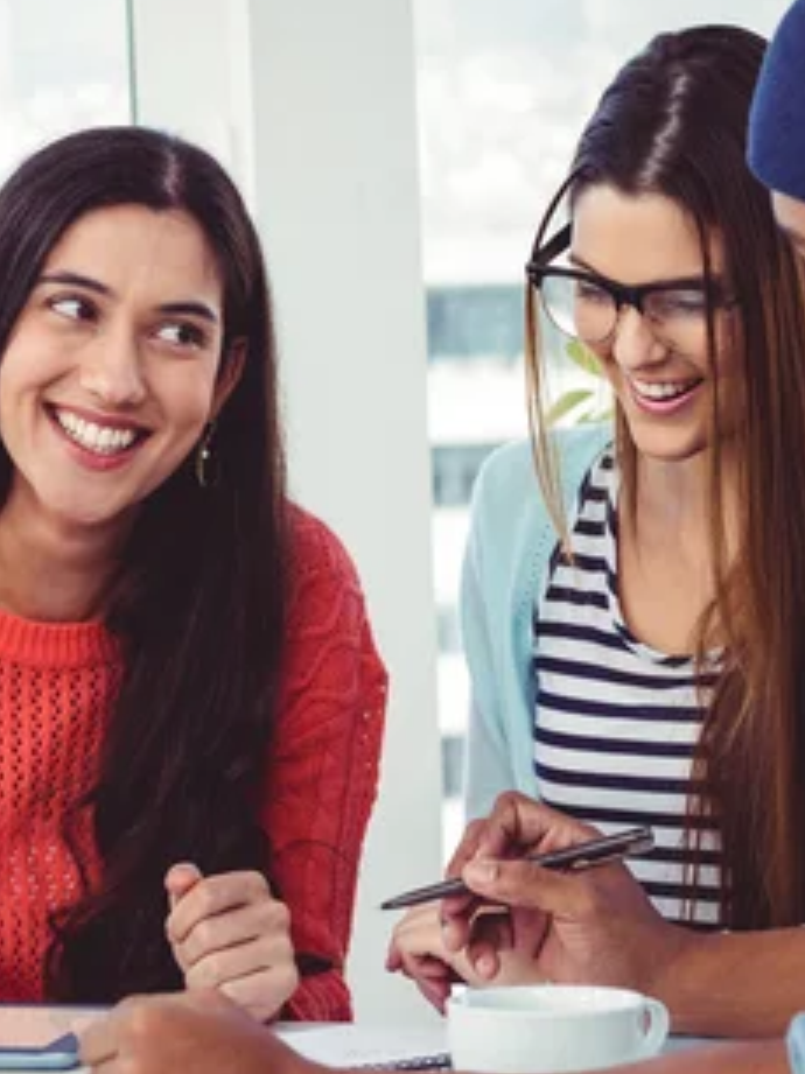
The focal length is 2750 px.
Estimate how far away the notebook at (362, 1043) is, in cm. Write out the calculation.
Opposite edges: (285, 1043), (446, 1047)
True span ≈ 11.4 cm
Span in pixels = √((446 - 285)² + (1047 - 1043)²) = 161 px
Depth = focal length · true span / span in pixels = 2750 · 11.4 / 161 = 194.7 cm
